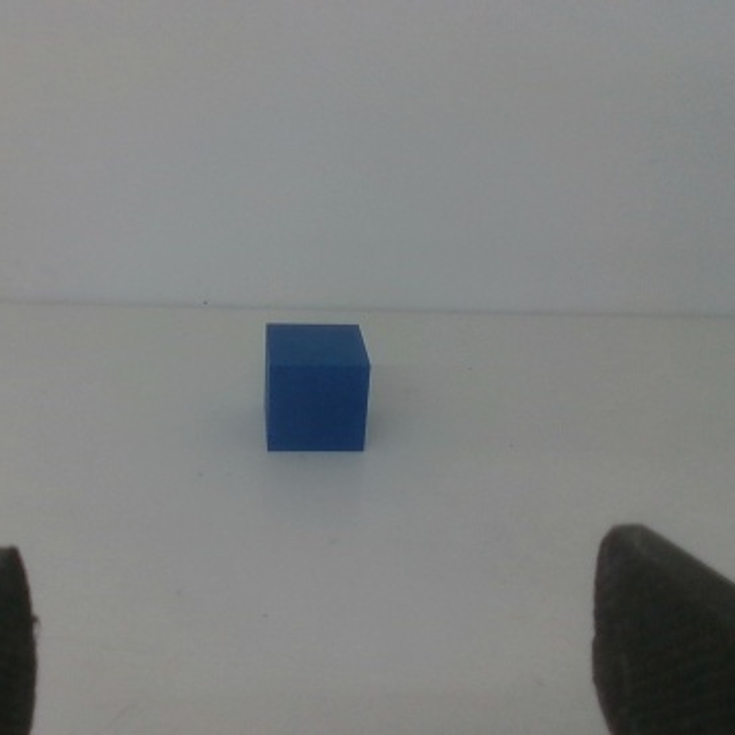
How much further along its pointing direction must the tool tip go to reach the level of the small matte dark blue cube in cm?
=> approx. 34.4 cm
